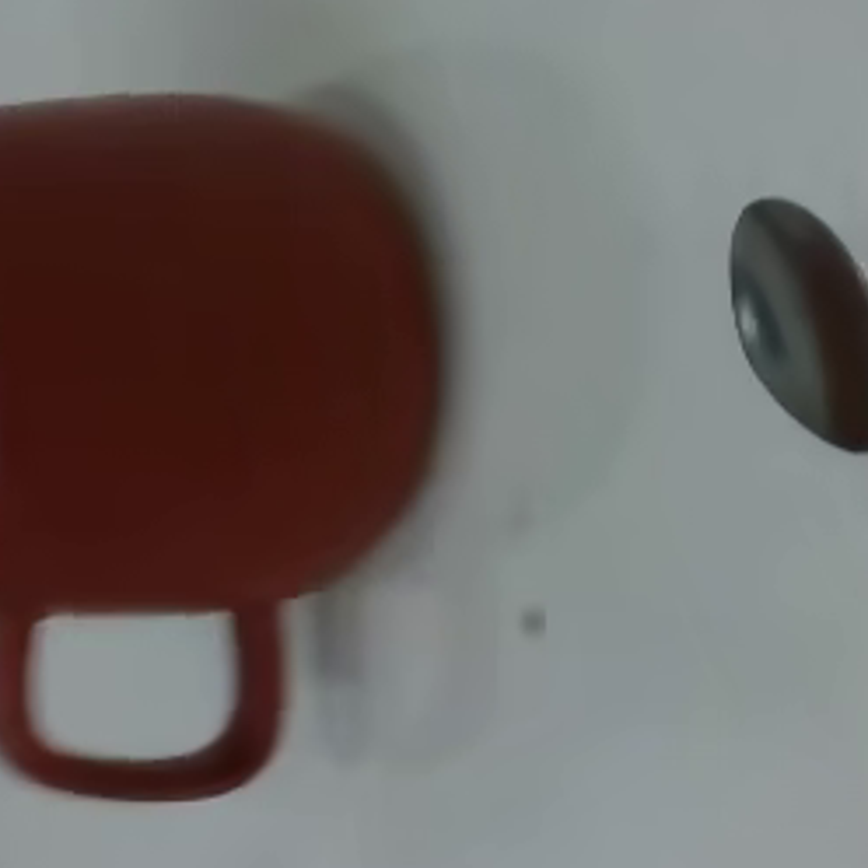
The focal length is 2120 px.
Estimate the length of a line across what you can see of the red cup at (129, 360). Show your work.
Physical size ~ 12.1 cm
Endpoints: (129, 99), (129, 799)
Size in pixels = 799 - 99 = 700 px
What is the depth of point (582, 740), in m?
0.34
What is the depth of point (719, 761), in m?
0.31
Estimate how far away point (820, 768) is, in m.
0.30
